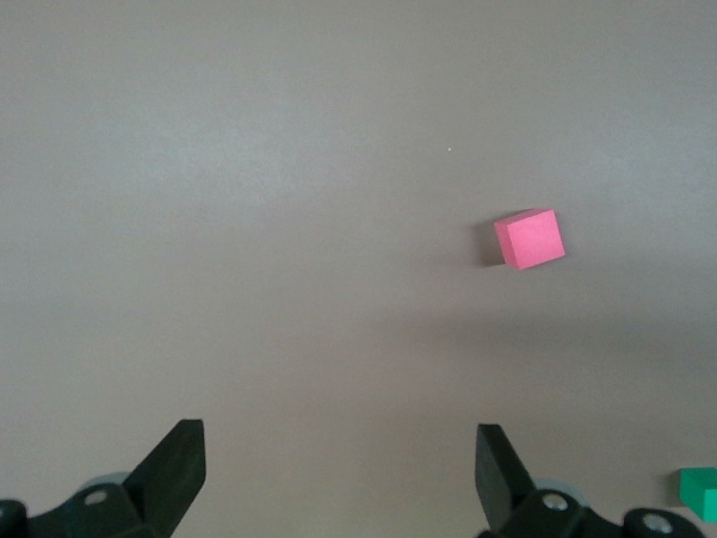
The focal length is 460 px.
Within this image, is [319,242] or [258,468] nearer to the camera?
[319,242]

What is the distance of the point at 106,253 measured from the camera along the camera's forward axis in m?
0.65

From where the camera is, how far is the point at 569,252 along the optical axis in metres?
0.62

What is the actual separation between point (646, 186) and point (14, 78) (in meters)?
0.84

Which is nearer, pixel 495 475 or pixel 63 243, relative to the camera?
pixel 495 475

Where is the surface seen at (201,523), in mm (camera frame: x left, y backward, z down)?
(241, -703, 389)

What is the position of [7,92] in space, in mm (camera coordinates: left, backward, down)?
(461, -619, -232)

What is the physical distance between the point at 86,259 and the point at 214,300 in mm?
186

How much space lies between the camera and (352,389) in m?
0.66

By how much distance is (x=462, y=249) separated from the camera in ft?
2.05

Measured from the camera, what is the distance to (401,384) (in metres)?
0.66

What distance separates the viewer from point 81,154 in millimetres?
627

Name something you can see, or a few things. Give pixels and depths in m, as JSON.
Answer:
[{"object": "green cube", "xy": [710, 493], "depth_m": 0.611}, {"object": "pink cube", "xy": [529, 240], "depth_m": 0.560}]

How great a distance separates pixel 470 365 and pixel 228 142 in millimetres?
450

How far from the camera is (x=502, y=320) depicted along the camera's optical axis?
0.64m

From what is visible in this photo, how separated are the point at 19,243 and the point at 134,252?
161mm

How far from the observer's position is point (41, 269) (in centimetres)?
65.2

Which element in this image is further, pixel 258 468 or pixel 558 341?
pixel 258 468
